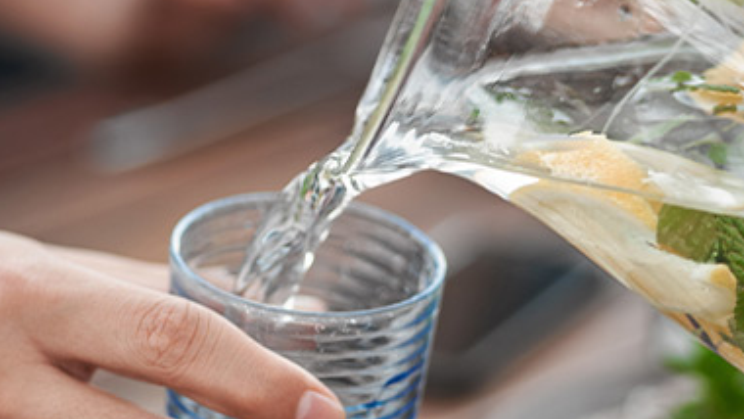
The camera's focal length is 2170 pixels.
What's the range from the camera to the lemon slice at (621, 224) (centimetres)? No need to be exact. Use a full sentence. Looking through the camera, the lemon slice at (621, 224) is about 47 cm away.
